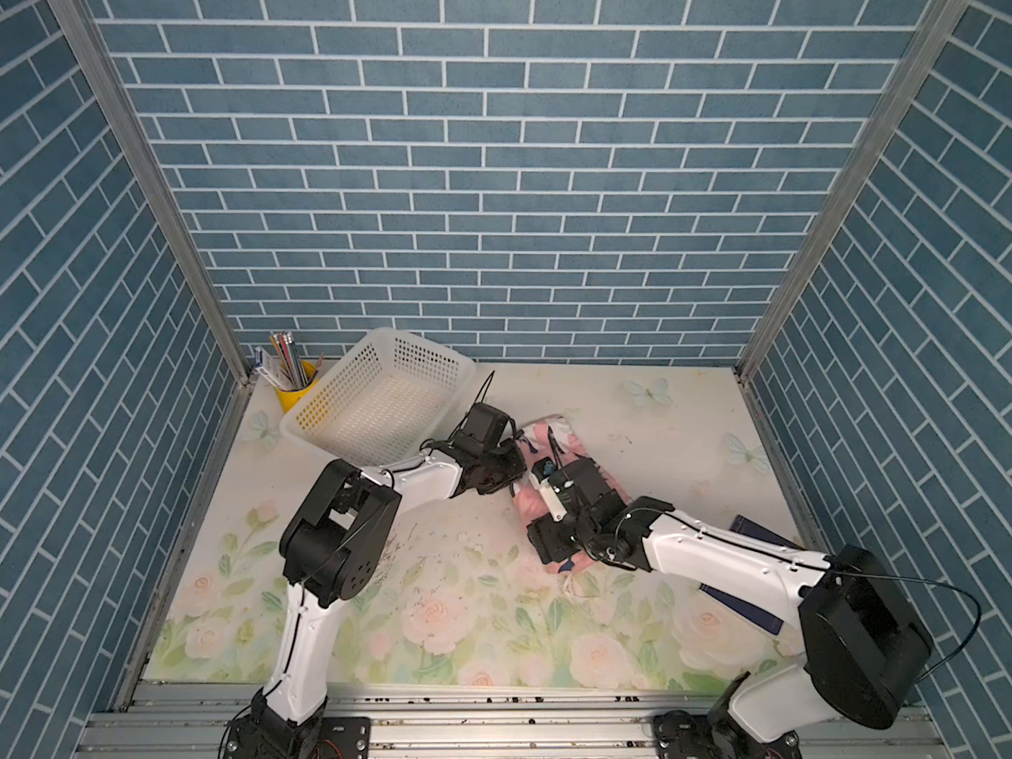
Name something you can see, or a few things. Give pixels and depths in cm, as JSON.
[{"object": "white plastic mesh basket", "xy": [393, 400], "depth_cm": 116.8}, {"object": "yellow metal pencil cup", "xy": [288, 401], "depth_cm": 105.9}, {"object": "striped pencil bundle", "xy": [298, 375], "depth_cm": 107.0}, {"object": "aluminium base rail", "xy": [582, 739], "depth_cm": 76.6}]
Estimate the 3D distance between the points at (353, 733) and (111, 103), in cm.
100.0
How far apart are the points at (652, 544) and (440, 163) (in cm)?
69.9
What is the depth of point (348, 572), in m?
0.54
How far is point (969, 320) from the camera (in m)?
0.71
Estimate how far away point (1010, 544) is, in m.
0.66
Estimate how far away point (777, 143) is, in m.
0.89
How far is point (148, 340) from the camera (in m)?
0.92
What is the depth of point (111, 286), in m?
0.82
